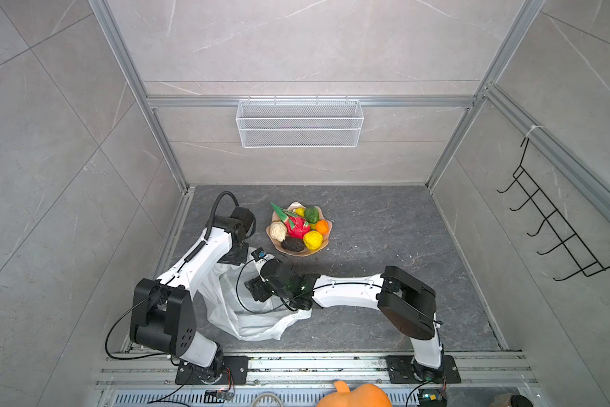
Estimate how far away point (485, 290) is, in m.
0.94
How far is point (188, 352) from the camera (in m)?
0.54
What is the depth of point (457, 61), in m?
0.85
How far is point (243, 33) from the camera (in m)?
0.78
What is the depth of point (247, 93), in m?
0.92
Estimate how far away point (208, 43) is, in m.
0.81
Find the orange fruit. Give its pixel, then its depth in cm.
(322, 226), 97.1 cm
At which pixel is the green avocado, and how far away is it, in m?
(312, 212), 0.988 m
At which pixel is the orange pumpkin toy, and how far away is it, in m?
(363, 395), 0.651 m
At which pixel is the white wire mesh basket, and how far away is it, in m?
(258, 128), 0.952 m
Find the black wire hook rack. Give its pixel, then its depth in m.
(588, 264), 0.594 m
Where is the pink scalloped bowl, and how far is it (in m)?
(297, 205), 1.067 m
